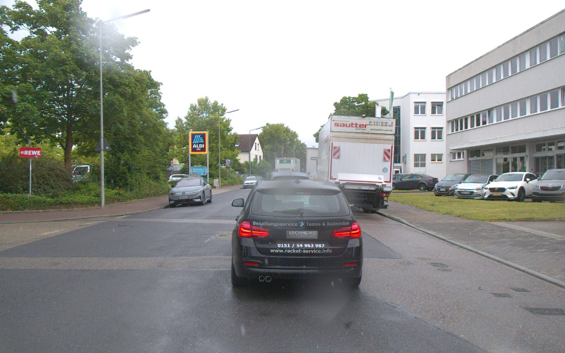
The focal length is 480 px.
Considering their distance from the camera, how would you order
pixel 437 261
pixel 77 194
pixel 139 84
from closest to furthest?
pixel 437 261 → pixel 77 194 → pixel 139 84

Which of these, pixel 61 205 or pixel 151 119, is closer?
pixel 61 205

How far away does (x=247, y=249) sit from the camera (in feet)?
19.1

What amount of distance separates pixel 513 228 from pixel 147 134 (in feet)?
84.5

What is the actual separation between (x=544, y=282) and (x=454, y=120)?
5134 cm

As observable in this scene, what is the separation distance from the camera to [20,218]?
18616mm

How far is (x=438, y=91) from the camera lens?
71075 mm

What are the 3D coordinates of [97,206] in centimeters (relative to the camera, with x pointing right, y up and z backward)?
(-869, -136, -2287)

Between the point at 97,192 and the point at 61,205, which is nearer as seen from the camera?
the point at 61,205

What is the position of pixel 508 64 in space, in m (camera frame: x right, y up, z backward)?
(20.03, 9.47, -42.71)

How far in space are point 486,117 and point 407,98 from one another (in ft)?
83.3

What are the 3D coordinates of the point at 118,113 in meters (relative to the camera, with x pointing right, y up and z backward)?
(-8.29, 3.05, -24.49)

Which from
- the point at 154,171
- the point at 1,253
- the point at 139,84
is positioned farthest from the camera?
the point at 154,171

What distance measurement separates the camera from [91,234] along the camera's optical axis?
1259 centimetres

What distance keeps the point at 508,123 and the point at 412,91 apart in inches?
1168

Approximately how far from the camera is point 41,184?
70.2 feet

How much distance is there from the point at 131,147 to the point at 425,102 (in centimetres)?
5168

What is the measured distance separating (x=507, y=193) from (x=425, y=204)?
436cm

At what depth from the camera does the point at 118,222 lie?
1634cm

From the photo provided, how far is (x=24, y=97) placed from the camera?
20893 mm

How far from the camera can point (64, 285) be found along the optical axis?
22.4 feet

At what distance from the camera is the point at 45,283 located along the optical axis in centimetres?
694
